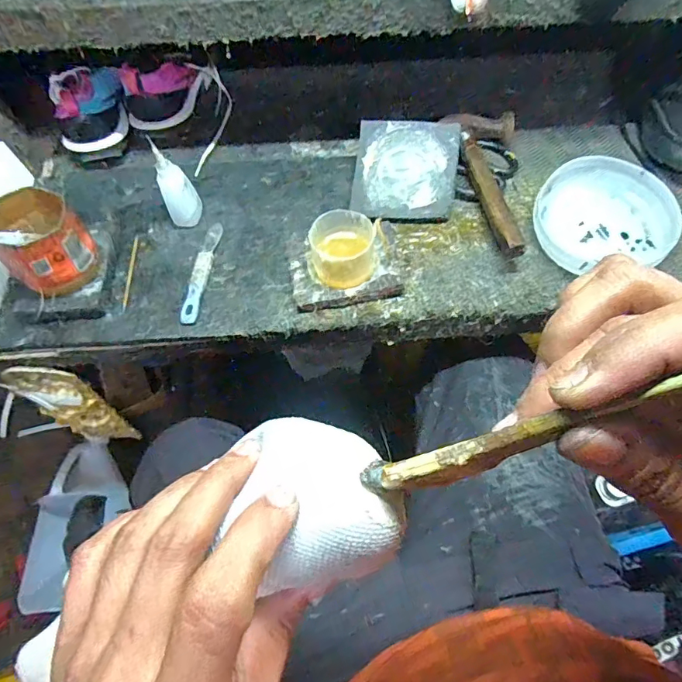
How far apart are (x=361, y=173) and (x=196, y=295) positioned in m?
0.235

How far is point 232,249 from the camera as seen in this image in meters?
0.556

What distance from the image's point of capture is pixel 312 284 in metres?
0.506

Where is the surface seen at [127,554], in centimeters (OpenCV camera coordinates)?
(-8.0, 8.0, 18.0)

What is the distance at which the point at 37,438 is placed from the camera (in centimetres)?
116.1

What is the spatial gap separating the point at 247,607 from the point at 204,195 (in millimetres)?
529

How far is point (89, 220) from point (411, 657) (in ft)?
1.862

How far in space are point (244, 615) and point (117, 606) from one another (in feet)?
0.186

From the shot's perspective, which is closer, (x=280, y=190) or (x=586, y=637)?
(x=586, y=637)

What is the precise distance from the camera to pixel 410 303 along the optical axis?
0.501m

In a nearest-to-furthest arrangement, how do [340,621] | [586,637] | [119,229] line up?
[586,637]
[340,621]
[119,229]

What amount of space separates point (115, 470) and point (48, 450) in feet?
1.350

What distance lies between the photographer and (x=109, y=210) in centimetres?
58.2

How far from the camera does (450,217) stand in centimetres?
54.0

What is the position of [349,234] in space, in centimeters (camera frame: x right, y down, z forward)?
(1.0, -11.3, 49.3)

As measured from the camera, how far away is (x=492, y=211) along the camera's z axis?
49.8 centimetres

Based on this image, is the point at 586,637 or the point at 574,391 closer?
the point at 574,391

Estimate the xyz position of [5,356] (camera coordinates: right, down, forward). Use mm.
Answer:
(-354, 16, 518)

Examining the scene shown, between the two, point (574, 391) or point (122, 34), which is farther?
point (122, 34)

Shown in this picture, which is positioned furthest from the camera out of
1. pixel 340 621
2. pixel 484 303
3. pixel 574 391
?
pixel 484 303

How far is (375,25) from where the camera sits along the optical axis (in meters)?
0.459

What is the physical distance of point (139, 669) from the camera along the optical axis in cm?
15.3

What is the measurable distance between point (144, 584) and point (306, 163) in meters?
0.540
